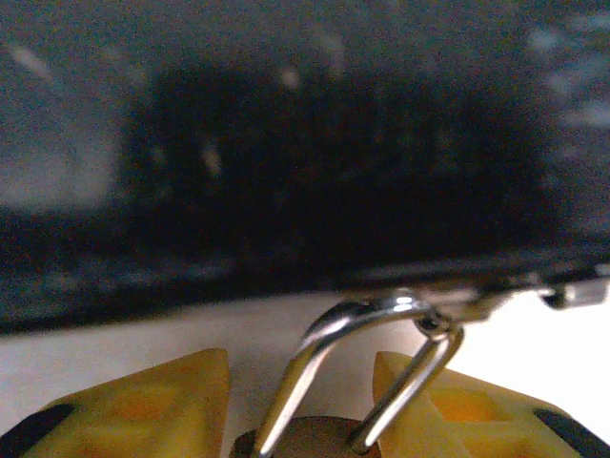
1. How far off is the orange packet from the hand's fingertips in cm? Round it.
Can't see any orange packet.
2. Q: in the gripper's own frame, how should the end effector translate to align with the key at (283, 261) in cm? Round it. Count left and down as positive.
Key not visible.
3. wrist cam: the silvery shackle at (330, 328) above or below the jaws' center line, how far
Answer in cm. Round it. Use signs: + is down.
-4
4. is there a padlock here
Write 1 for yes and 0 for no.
1
